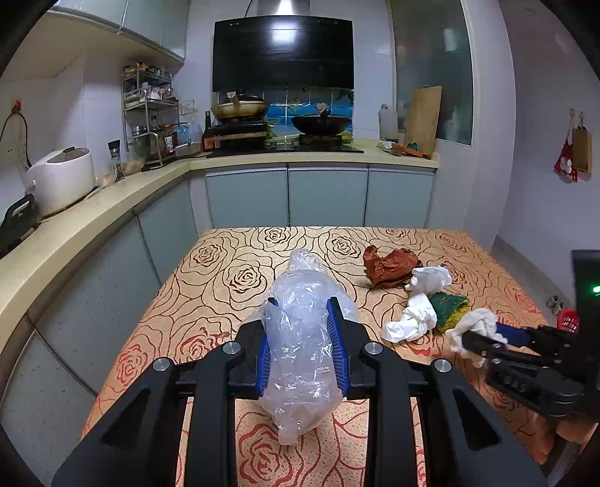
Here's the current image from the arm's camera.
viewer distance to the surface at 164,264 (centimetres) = 66.7
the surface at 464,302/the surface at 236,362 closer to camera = surface at 236,362
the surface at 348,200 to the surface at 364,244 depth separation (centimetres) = 58.3
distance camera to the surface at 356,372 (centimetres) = 6.8
